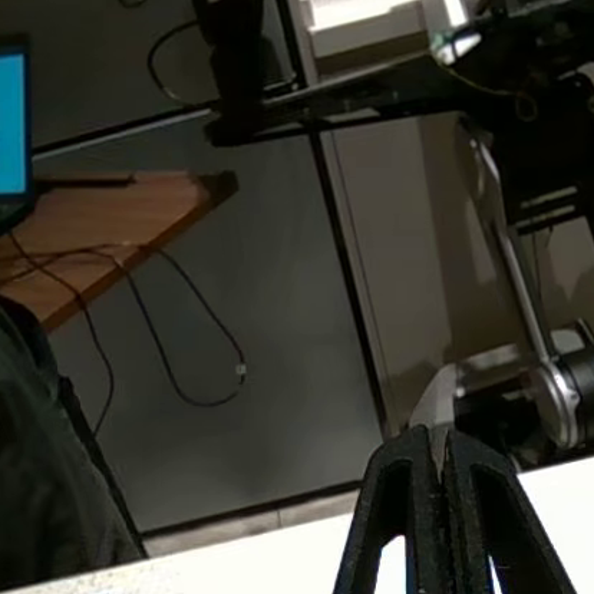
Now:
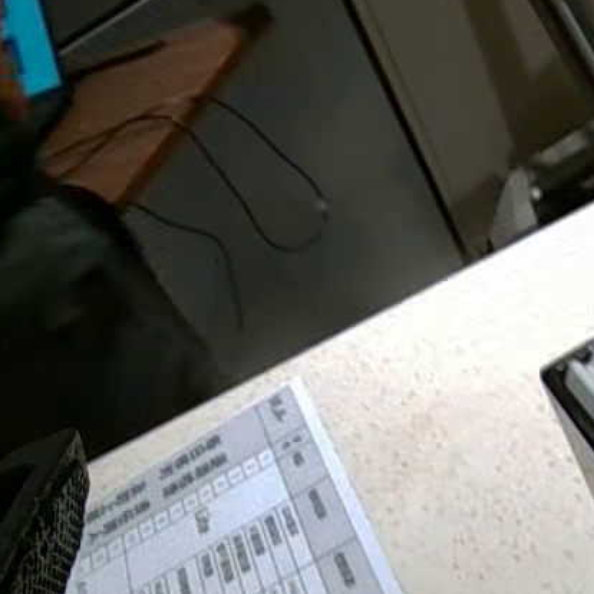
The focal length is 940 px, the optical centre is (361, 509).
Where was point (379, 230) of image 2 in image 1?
[310, 384]
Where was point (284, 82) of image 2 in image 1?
[250, 232]
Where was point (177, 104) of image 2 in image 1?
[125, 247]
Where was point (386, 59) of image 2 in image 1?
[350, 236]
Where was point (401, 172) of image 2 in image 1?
[341, 338]
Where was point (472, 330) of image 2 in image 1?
[287, 592]
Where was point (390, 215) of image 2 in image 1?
[323, 374]
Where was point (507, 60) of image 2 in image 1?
[460, 265]
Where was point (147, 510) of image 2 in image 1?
out of view
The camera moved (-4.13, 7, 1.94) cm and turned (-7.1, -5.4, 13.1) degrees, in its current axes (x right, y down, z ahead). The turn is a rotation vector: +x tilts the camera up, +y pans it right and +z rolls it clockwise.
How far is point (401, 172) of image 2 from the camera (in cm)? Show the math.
In image 1: (341, 338)
Lens distortion: small
Without the rotation = (341, 338) rotated by (7.1, 5.4, -13.1) degrees = (377, 214)
Shift in y = 214 − 172 = 42 px
Pixels from centre = 214 − 509 = -295 px
Depth = (focal length × move down − pixels from centre × move ahead) ÷ shift = (940 × 7 − (-295) × 1.94) ÷ 42 = (6580 − (-572.3)) ÷ 42 = 7152.3 ÷ 42 = 170.3 cm
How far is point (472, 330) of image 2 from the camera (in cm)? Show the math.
In image 1: (287, 592)
Lens distortion: small
Without the rotation = (287, 592) rotated by (7.1, 5.4, -13.1) degrees = (383, 481)
Shift in y = 481 − 330 = 151 px
Pixels from centre = 481 − 509 = -28 px
Depth = (focal length × move down − pixels from centre × move ahead) ÷ shift = (940 × 7 − (-28) × 1.94) ÷ 151 = (6580 − (-54.32)) ÷ 151 = 6634.32 ÷ 151 = 43.9 cm
